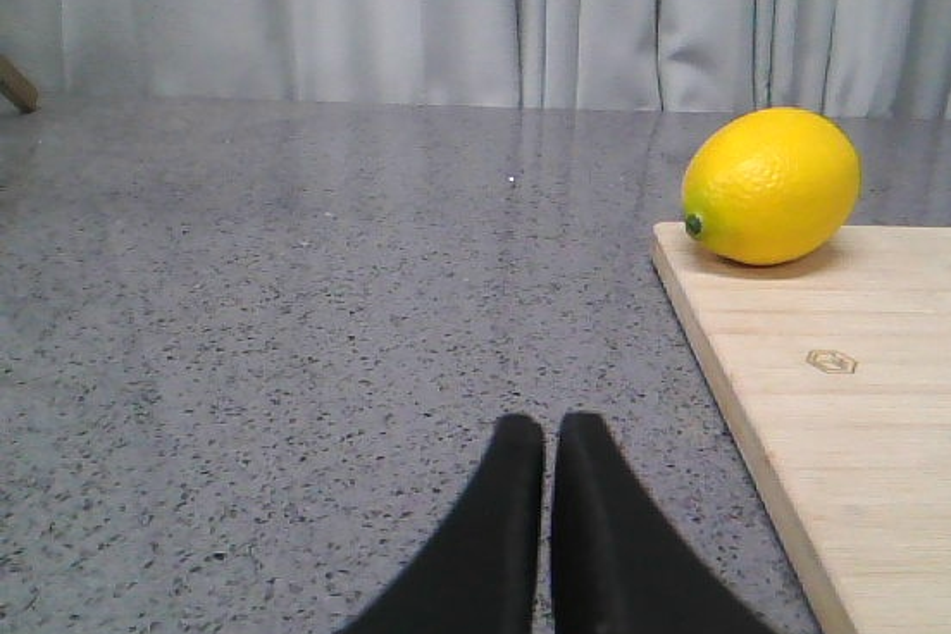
Question: How far in front of the end effector tip, along its axis, is the cutting board at pixel (931, 424)? Use mm. Tell me briefly.
Answer: 131 mm in the pointing direction.

Question: Please say if the cutting board at pixel (931, 424) is on the left or right of the tool. Tell me briefly.
Answer: Easy: right.

